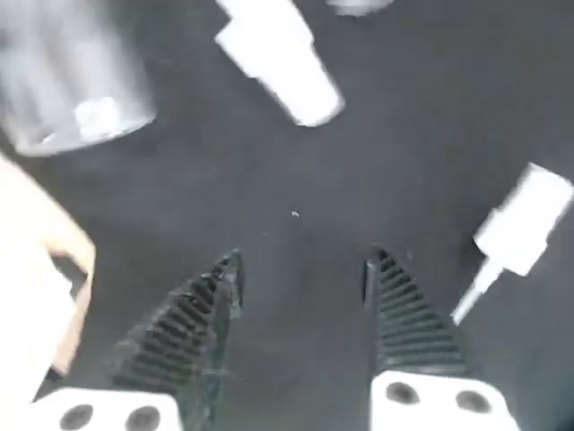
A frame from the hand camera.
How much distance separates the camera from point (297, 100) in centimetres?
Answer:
14.7 cm.
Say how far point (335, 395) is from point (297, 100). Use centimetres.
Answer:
16.6 cm.
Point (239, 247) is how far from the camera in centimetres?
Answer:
18.1 cm.
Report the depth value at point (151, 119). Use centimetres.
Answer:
15.2 cm.
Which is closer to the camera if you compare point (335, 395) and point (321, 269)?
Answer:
Point (321, 269).
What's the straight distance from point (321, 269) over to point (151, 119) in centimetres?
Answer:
10.0 cm.
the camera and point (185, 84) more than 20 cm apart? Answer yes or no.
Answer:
No.
